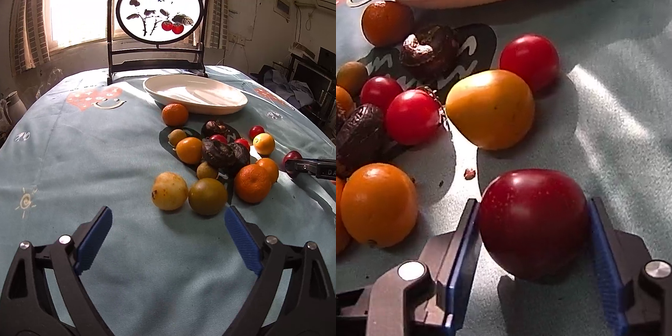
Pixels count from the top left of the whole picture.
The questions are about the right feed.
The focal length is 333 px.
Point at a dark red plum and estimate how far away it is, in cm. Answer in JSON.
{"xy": [534, 222], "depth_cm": 10.0}
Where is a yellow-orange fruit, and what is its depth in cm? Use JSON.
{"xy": [490, 108], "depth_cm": 14.2}
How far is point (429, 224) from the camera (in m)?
0.148
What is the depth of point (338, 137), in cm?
15.7
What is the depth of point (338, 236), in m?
0.135
